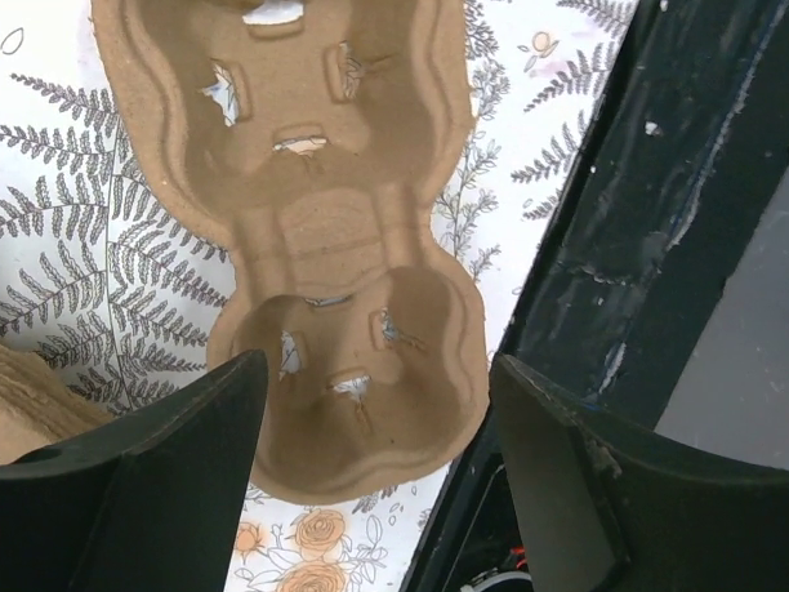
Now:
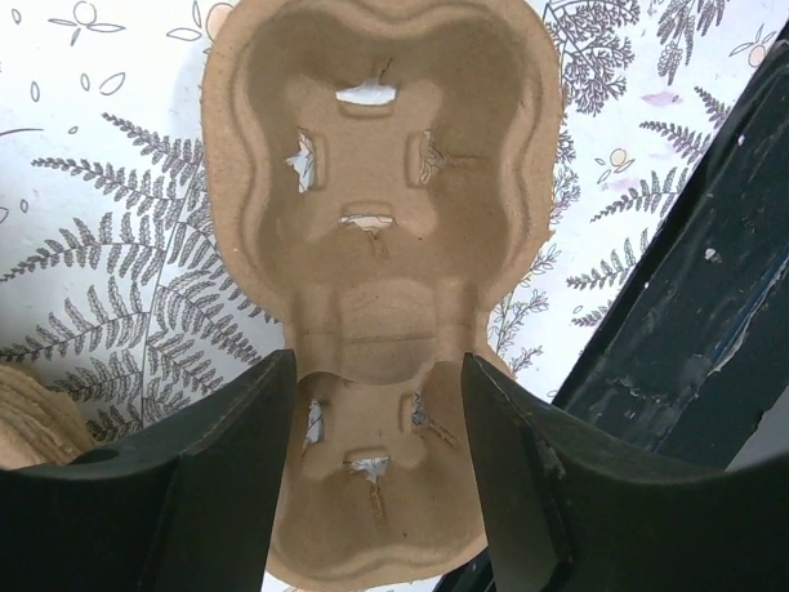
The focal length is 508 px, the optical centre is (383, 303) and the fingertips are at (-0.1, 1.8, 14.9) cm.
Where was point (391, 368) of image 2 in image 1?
[343, 277]
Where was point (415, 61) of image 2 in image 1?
out of view
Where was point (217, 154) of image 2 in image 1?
[123, 86]
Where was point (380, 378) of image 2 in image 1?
[334, 290]
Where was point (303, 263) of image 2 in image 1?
[241, 193]
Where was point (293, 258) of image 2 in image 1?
[230, 190]
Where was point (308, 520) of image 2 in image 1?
[300, 445]
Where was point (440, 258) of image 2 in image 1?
[375, 167]
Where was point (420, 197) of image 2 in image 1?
[349, 112]
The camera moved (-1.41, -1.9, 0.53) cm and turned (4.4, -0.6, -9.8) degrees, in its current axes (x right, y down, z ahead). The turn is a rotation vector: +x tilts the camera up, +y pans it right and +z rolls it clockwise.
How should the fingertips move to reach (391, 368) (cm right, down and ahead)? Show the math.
Match in image 1: (343, 277)
Lens distortion: small
Corrected for the turn = (343, 277) rotated by (-4.4, 0.6, 9.8) degrees = (350, 310)
Parallax in y = 310 - 368 = -58 px
Pixels from centre = 310 - 303 = 7 px
Depth = (focal length * move down - pixels from centre * move ahead) / parallax = (508 * (-1.9) - 7 * 0.53) / (-58) = (-965.2 - 3.71) / (-58) = -968.91 / (-58) = 16.7 cm
Right of the camera = (x - centre x) * depth / focal length = (391 - 383) * 16.7 / 508 = 0.3 cm
Down from the camera = (y - centre y) * depth / focal length = (368 - 303) * 16.7 / 508 = 2.1 cm
From the fingertips = (right, down, depth) - fingertips = (0.3, 2.1, 16.7) - (-0.1, 1.8, 14.9) = (0.4, 0.3, 1.8) cm
If I closed now, would that point be between the fingertips? maybe
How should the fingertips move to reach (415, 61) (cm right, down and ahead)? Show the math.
Match in image 1: out of view, so can't triangulate
Depth: about 16.0 cm
Right of the camera = (x - centre x) * depth / focal length = (415 - 383) * 16.0 / 508 = 1.0 cm
Down from the camera = (y - centre y) * depth / focal length = (61 - 303) * 16.0 / 508 = -7.6 cm
From the fingertips = (right, down, depth) - fingertips = (1.0, -7.6, 16.0) - (-0.1, 1.8, 14.9) = (1.1, -9.4, 1.1) cm
If I closed now, would that point be between the fingertips? no
